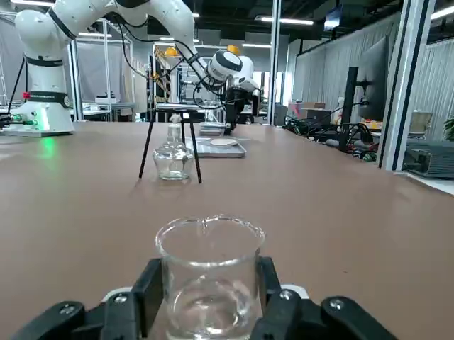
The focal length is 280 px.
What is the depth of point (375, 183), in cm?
52.6
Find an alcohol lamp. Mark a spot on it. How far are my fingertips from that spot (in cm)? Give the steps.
Where the fingertips would meet: pixel (212, 267), depth ≈ 15.6 cm
Alcohol lamp: pixel (173, 158), depth ≈ 48.8 cm
Forward = object depth - fingertip depth = 48.8 - 15.6 = 33.2 cm
Right of the fingertips ≈ -8.8 cm
Down from the fingertips ≈ -7.8 cm
Distance = √(forward² + right² + down²) = √(33.2² + (-8.8)² + (-7.8)²) = 35.2 cm
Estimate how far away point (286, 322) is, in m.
0.084
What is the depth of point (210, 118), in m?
1.269
